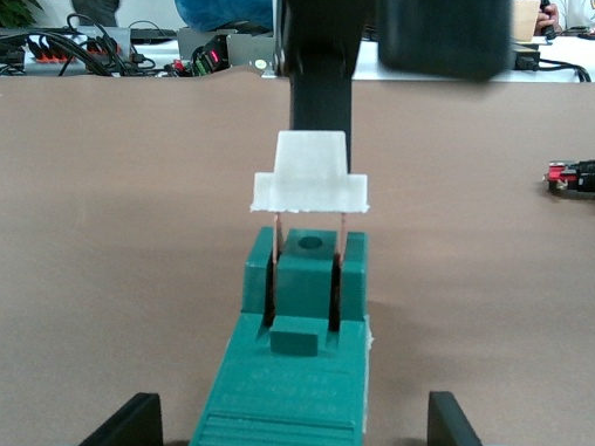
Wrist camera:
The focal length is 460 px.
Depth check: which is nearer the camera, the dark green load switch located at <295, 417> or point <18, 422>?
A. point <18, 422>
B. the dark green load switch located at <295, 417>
B
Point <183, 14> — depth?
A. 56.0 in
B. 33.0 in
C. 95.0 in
B
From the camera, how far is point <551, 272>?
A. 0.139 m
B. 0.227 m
B
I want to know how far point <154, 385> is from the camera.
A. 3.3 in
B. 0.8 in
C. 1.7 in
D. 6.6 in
D
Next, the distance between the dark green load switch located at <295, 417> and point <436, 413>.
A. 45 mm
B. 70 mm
A
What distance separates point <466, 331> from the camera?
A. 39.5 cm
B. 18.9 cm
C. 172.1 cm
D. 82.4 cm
B
